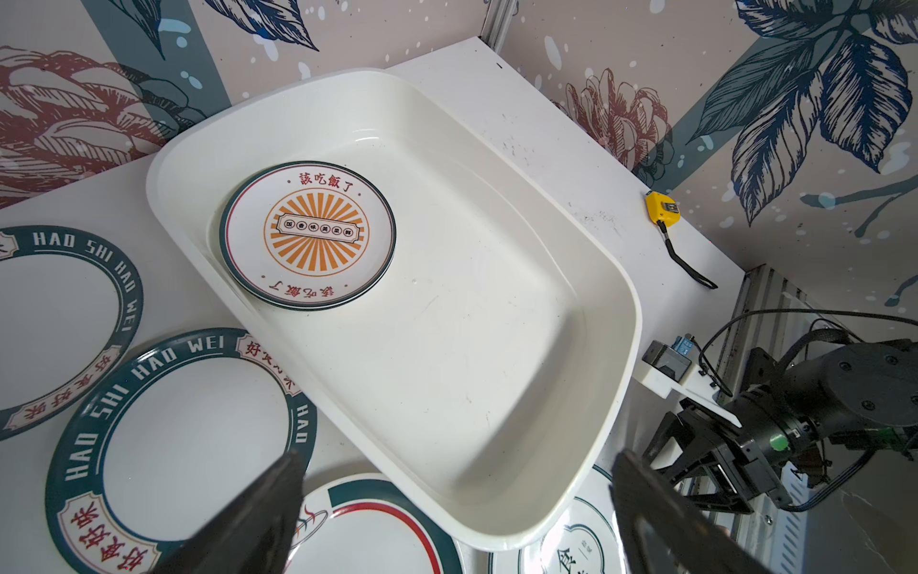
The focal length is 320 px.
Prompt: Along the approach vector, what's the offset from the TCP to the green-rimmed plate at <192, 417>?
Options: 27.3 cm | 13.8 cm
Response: 13.8 cm

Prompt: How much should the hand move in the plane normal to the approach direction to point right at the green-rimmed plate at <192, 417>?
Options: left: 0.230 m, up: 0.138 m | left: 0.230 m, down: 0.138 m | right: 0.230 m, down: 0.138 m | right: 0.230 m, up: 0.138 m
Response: left: 0.230 m, down: 0.138 m

